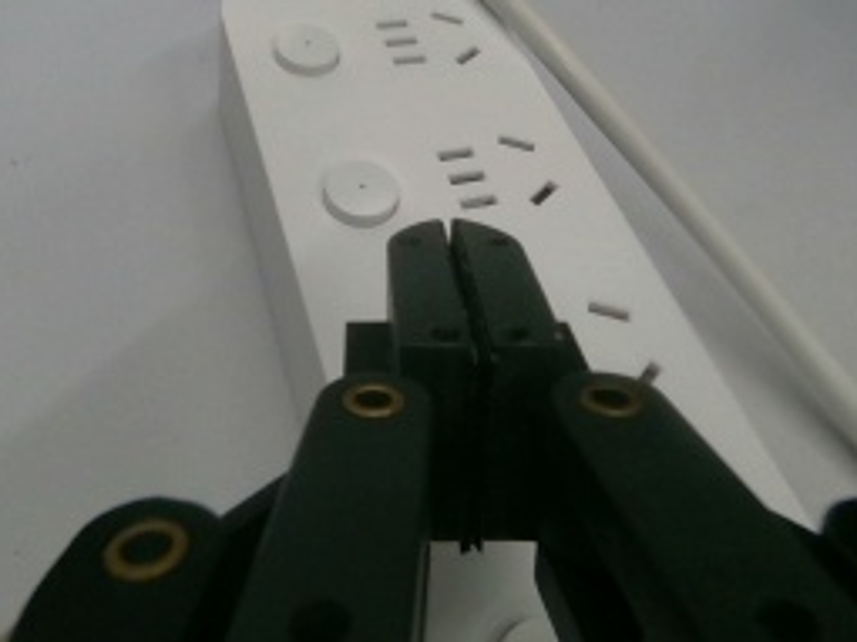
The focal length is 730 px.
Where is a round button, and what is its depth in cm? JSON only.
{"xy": [361, 186], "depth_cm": 13.9}
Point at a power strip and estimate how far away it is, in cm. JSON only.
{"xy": [394, 126], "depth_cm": 15.2}
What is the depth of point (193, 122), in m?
0.186
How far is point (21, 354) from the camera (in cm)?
14.5
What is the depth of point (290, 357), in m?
0.144
